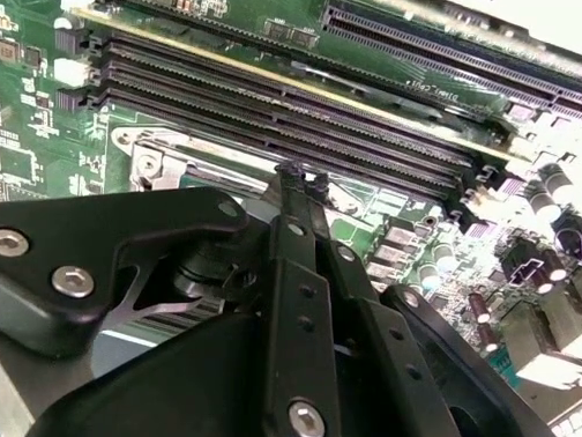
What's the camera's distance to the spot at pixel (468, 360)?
about 104 mm
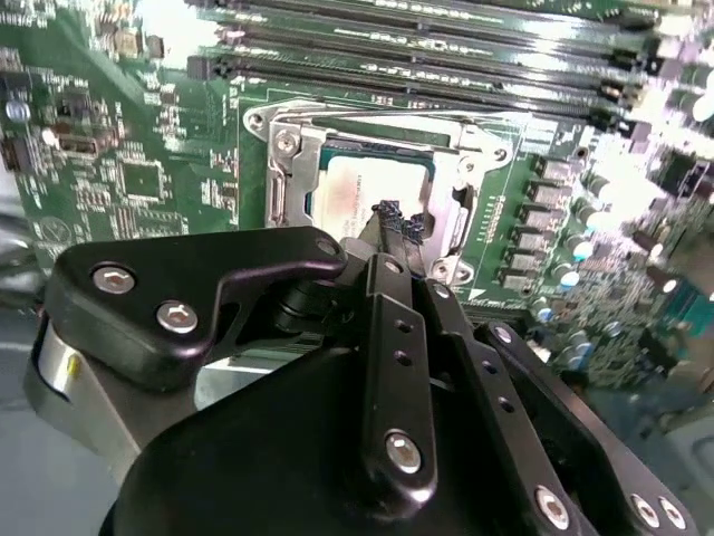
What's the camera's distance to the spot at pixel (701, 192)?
about 170 mm
